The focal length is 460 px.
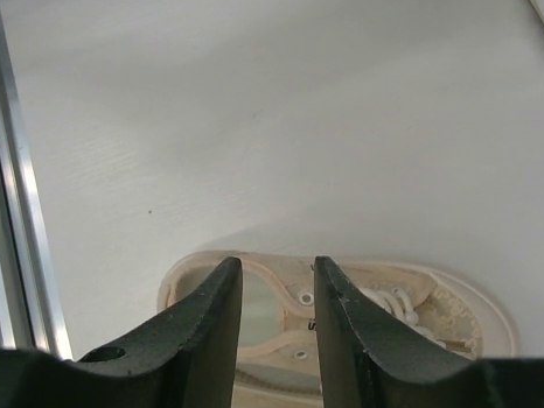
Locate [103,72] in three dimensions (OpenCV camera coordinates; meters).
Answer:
(-0.150, -0.117, 0.413)

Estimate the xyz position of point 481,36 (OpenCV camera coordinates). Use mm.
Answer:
(180, -144, 385)

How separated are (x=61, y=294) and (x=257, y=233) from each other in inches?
6.48

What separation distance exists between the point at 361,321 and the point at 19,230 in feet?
1.231

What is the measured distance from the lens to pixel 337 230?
1.175 ft

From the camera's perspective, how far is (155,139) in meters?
0.392

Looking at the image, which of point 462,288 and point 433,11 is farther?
point 433,11

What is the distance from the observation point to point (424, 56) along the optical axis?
38.6cm

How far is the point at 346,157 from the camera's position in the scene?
372mm

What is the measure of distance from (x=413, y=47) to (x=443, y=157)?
0.102 m

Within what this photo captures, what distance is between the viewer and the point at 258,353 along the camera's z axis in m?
0.265

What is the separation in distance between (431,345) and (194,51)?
0.380m

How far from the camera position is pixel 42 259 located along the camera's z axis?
379 mm

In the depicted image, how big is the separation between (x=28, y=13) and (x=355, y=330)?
47.4 centimetres

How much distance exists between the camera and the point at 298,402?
0.280 metres

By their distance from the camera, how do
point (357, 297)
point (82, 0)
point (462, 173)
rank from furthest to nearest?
point (82, 0), point (462, 173), point (357, 297)

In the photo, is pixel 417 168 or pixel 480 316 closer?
pixel 480 316

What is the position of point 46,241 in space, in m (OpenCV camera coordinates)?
(-0.186, 0.031, 0.381)

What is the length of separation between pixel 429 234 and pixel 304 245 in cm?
9.7

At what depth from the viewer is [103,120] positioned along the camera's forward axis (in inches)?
15.83

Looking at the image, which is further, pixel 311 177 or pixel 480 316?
pixel 311 177

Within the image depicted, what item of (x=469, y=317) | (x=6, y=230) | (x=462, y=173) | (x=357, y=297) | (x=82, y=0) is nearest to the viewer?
(x=357, y=297)

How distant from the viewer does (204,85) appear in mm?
400
